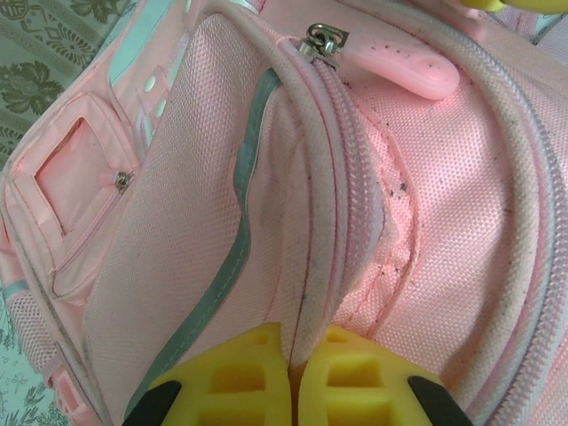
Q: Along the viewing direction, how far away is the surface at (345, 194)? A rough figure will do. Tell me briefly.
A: Roughly 3 inches.
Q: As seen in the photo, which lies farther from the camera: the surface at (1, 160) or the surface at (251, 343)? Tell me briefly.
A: The surface at (1, 160) lies farther out.
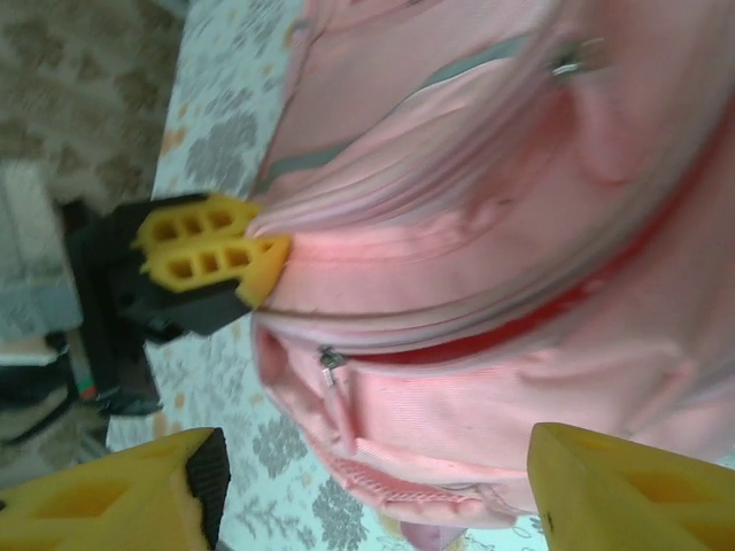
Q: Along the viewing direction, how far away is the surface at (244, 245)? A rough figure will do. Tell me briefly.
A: Roughly 8 inches.
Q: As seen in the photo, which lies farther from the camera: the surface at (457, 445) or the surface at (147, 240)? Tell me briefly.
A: The surface at (147, 240) lies farther out.
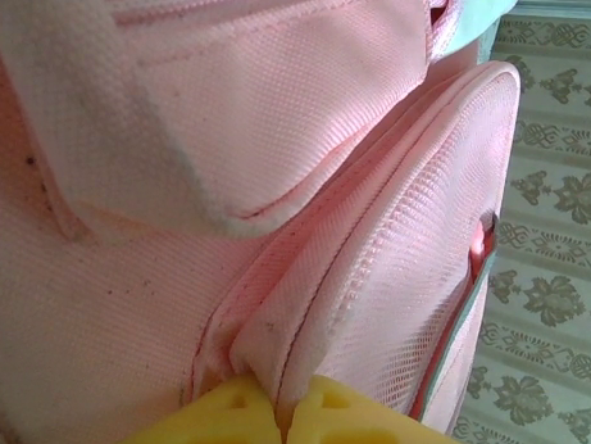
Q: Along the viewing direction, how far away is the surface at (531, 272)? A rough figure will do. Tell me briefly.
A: Roughly 27 inches.
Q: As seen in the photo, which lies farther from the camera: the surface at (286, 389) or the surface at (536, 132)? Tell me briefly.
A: The surface at (536, 132) lies farther out.
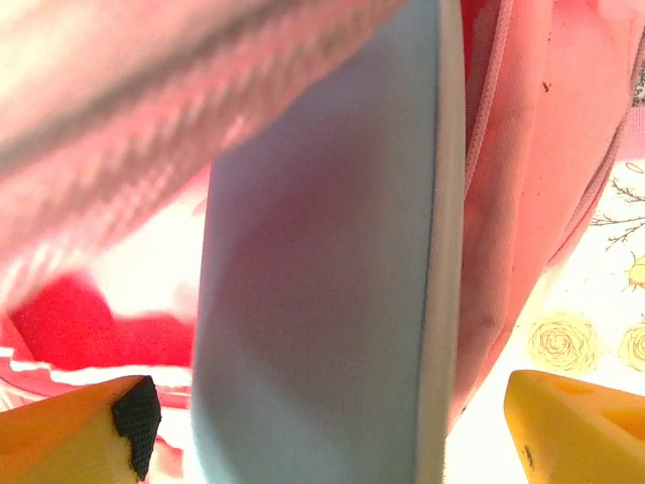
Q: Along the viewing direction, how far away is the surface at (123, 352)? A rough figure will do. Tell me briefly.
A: Roughly 9 inches.
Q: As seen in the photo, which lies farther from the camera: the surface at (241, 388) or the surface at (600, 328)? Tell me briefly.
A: The surface at (600, 328) lies farther out.
